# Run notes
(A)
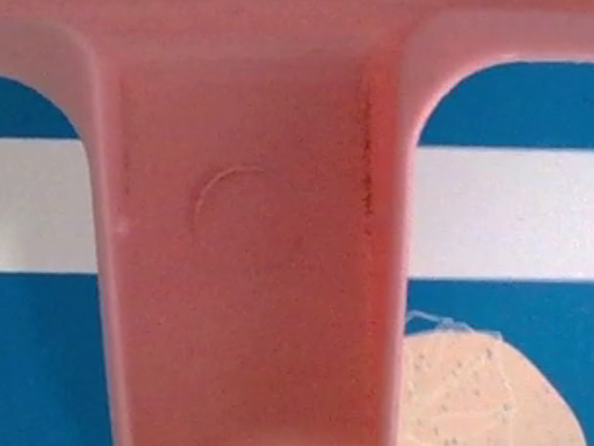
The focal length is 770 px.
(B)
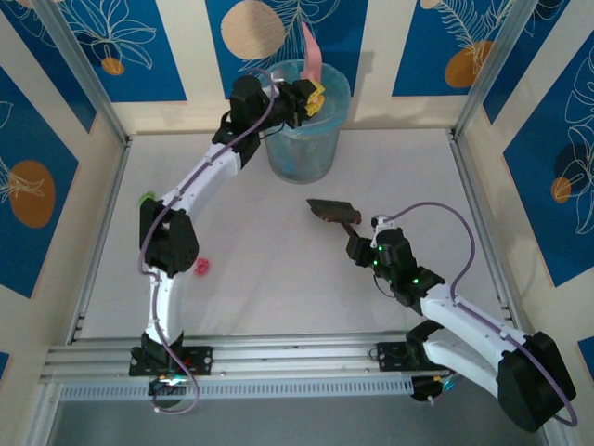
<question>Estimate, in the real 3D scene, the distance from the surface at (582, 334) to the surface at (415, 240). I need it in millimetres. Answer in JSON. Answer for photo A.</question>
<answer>{"result_mm": 164}</answer>
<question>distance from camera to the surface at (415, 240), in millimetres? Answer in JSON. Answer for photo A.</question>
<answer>{"result_mm": 653}</answer>
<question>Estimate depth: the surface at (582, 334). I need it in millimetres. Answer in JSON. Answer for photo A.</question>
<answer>{"result_mm": 661}</answer>
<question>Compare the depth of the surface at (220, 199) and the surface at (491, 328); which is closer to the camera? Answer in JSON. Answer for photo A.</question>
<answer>{"result": "surface at (220, 199)"}</answer>
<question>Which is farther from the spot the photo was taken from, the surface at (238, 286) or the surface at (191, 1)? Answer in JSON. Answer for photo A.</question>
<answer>{"result": "surface at (191, 1)"}</answer>
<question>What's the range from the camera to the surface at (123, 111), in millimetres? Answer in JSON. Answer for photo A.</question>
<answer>{"result_mm": 64}</answer>
